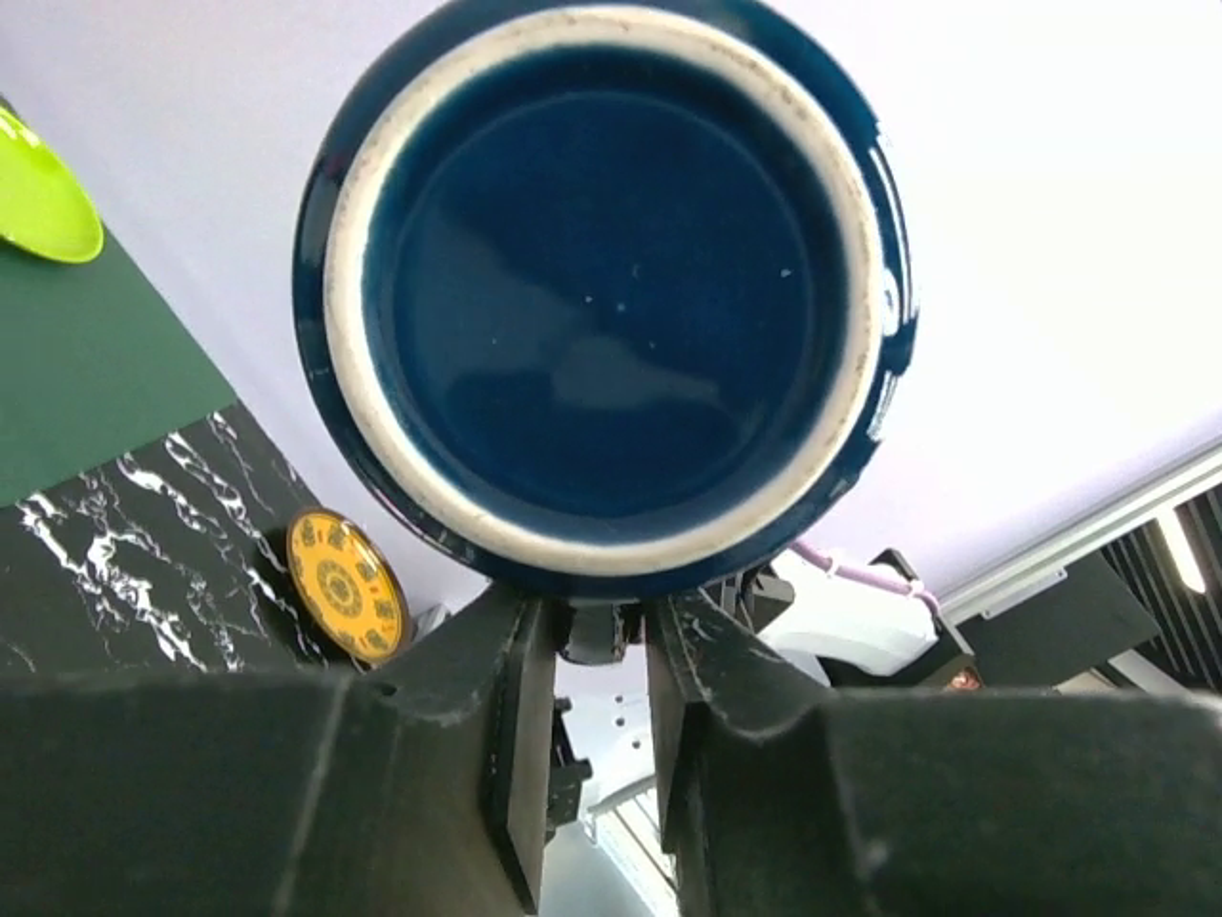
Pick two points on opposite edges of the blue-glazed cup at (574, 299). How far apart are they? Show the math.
True size ≈ 7.8 cm
Endpoints: (294, 299), (909, 299)
Size in the image = 909 - 294 = 615 px
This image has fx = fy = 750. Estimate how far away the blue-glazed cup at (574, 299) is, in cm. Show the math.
Depth = focal length * true size / size in the image = 750 * 7.8 / 615 = 9.5 cm
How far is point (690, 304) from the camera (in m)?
0.10
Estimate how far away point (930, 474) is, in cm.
80.3
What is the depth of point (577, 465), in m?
0.10
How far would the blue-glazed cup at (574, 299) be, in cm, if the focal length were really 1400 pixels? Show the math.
Depth = focal length * true size / size in the image = 1400 * 7.8 / 615 = 17.8 cm
